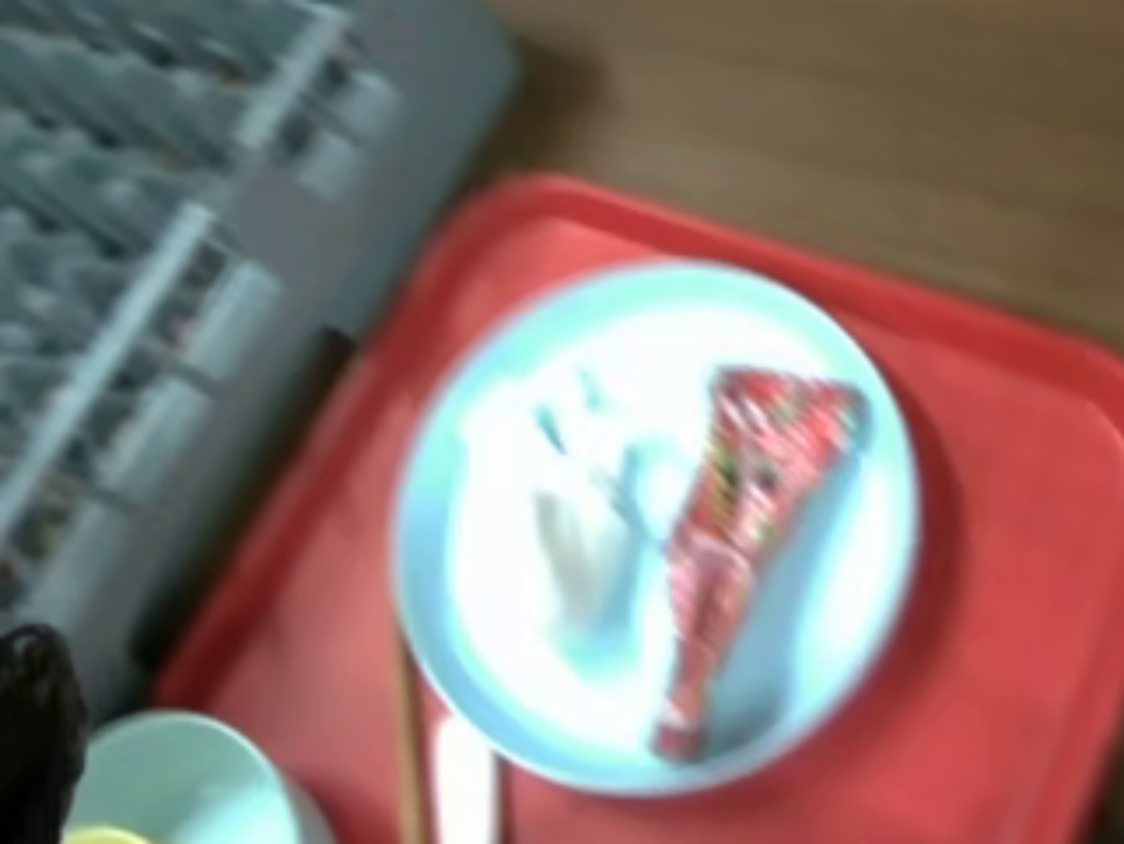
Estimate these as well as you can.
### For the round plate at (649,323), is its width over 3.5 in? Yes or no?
Yes

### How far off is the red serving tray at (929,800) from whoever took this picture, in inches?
Around 13.3 in

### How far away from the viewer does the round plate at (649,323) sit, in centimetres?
Around 43.2 cm

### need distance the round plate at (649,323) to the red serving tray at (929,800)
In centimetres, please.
Around 18.6 cm

